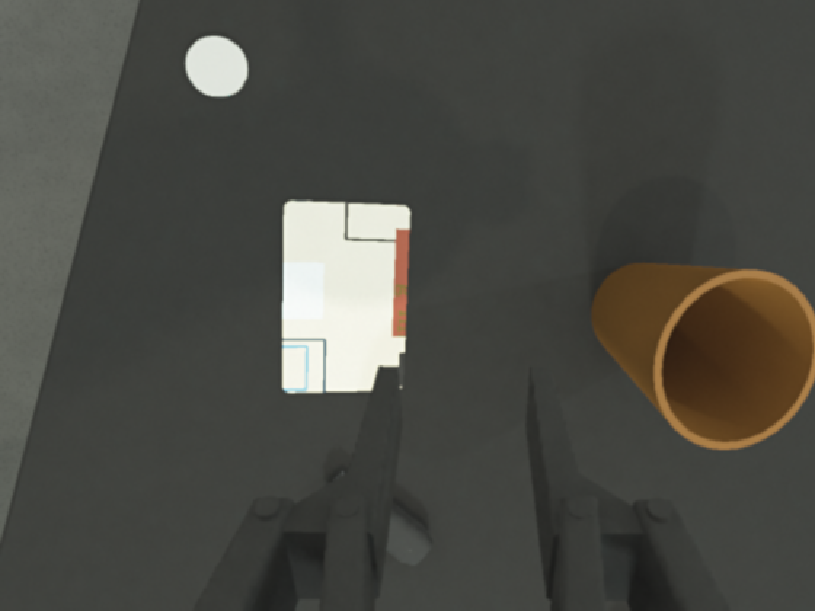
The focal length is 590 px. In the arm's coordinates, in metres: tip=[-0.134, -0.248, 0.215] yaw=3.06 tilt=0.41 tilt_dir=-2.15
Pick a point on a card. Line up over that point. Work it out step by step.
Card: pixel (344, 294)
Going straight down, the gripper lands at: (411, 298)
Error right in the image ≈ -0.030 m
Error up in the image ≈ 0.003 m
Image right, in the arm's axes = (cos(yaw), sin(yaw)) = (cos(3.06), sin(3.06)) = (-0.997, 0.082)
Image up, in the arm's axes = (-sin(yaw), cos(yaw)) = (-0.082, -0.997)
Move = error right × image right + error up × image up = -0.030 × (-0.997, 0.082) + 0.003 × (-0.082, -0.997) = (0.030, -0.005) m
New position = tip + move = (-0.134, -0.248) + (0.030, -0.005) = (-0.104, -0.253) m
Distance to move = √(0.030² + (-0.005)²) = 0.030 m
Lined up to begin with (within 0.02 m)? 0.030 ≥ 0.02, so no
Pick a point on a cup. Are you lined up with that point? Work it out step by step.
Cup: pixel (713, 346)
Going straight down, the gripper lands at: (411, 298)
Error right in the image ≈ 0.136 m
Error up in the image ≈ -0.021 m
Image right, in the arm's axes = (cos(yaw), sin(yaw)) = (cos(3.06), sin(3.06)) = (-0.997, 0.082)
Image up, in the arm's axes = (-sin(yaw), cos(yaw)) = (-0.082, -0.997)
Move = error right × image right + error up × image up = 0.136 × (-0.997, 0.082) + (-0.021) × (-0.082, -0.997) = (-0.134, 0.032) m
New position = tip + move = (-0.134, -0.248) + (-0.134, 0.032) = (-0.268, -0.216) m
Distance to move = √((-0.134)² + 0.032²) = 0.138 m
Lined up (within 0.02 m)? 0.138 ≥ 0.02, so no
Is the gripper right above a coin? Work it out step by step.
Coin: pixel (217, 66)
Going straight down, the gripper lands at: (411, 298)
Error right in the image ≈ -0.077 m
Error up in the image ≈ 0.099 m
Image right, in the arm's axes = (cos(yaw), sin(yaw)) = (cos(3.06), sin(3.06)) = (-0.997, 0.082)
Image up, in the arm's axes = (-sin(yaw), cos(yaw)) = (-0.082, -0.997)
Move = error right × image right + error up × image up = -0.077 × (-0.997, 0.082) + 0.099 × (-0.082, -0.997) = (0.069, -0.105) m
New position = tip + move = (-0.134, -0.248) + (0.069, -0.105) = (-0.065, -0.353) m
Distance to move = √(0.069² + (-0.105)²) = 0.126 m
Lined up (within 0.02 m)? 0.126 ≥ 0.02, so no
